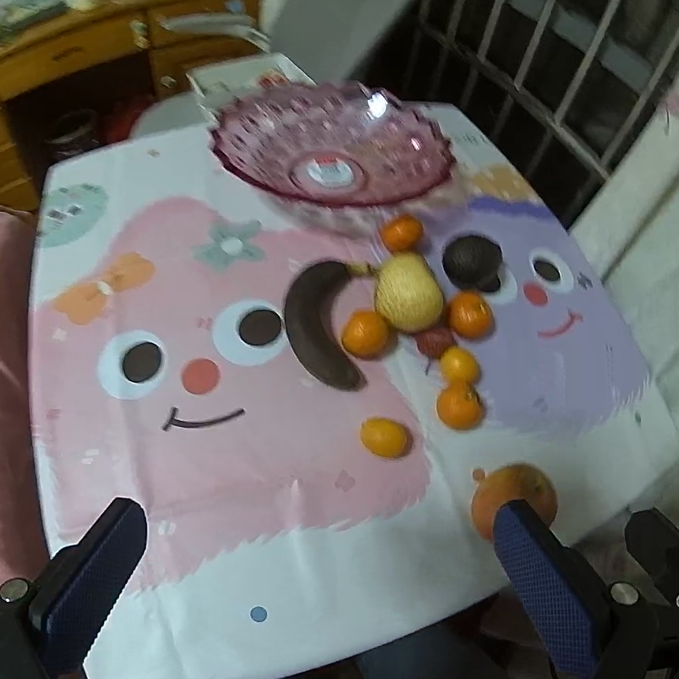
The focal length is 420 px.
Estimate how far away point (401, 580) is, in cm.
29.3
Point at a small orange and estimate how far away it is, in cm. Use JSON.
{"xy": [458, 404], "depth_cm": 32.1}
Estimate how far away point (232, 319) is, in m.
0.370
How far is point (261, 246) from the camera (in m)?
0.407
